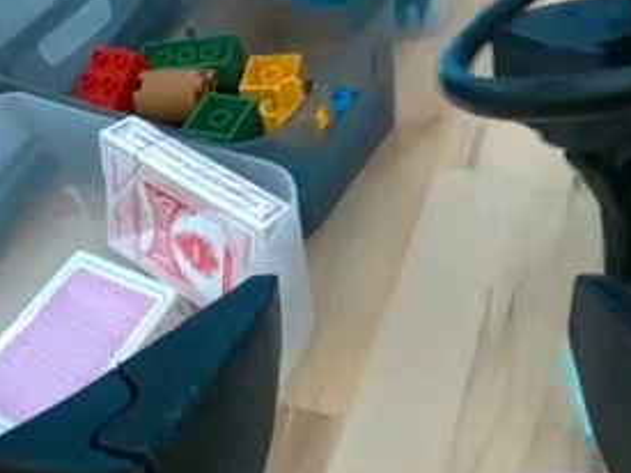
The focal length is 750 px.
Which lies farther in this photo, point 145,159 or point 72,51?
point 72,51

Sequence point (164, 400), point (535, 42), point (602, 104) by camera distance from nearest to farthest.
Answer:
point (164, 400) → point (602, 104) → point (535, 42)

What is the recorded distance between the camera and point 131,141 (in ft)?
1.047

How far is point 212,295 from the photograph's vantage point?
1.070 feet

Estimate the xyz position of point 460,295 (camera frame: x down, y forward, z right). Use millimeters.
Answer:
(27, 341, 67)

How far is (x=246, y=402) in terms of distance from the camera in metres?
0.086

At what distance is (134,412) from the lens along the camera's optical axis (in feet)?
0.222

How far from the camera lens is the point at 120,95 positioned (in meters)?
0.443

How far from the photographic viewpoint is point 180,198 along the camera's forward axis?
30.8 centimetres

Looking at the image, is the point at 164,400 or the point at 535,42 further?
the point at 535,42

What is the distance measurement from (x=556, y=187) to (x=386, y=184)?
88 millimetres

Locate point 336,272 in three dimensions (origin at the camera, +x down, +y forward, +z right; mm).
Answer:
(17, 366, 11)

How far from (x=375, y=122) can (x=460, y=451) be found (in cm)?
18.4

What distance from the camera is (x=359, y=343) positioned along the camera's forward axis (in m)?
0.336

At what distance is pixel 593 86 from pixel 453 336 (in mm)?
194

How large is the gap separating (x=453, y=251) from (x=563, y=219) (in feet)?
0.184

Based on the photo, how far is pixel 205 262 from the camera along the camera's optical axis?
1.044 feet

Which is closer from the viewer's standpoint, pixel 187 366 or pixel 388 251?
pixel 187 366

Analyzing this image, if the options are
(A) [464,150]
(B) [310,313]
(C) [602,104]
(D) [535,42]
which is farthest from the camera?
(A) [464,150]

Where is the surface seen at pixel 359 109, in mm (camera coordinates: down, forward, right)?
(-66, 381, 23)

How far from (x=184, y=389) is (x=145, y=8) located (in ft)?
1.511

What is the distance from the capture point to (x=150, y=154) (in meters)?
0.314

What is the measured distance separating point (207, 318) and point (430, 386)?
0.239 m
